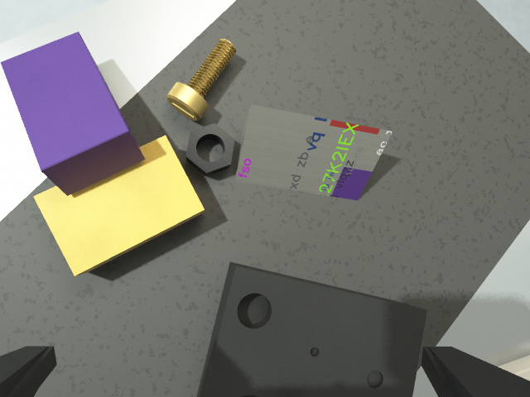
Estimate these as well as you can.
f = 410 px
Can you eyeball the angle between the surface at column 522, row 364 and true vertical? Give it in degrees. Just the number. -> 0
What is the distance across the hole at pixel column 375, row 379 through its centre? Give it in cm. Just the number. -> 0.9
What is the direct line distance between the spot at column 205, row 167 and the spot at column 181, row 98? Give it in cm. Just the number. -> 4.0
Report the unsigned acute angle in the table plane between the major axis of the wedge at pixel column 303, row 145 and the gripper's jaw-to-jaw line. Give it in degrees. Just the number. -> 8
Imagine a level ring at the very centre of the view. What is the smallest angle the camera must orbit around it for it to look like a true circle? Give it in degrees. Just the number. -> 11
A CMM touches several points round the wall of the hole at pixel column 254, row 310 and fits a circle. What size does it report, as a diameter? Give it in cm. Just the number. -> 1.7
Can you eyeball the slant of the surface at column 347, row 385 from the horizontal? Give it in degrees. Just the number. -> 0
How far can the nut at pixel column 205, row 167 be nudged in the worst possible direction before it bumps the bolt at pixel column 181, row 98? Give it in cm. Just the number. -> 0.5
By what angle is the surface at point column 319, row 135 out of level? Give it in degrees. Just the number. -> 49
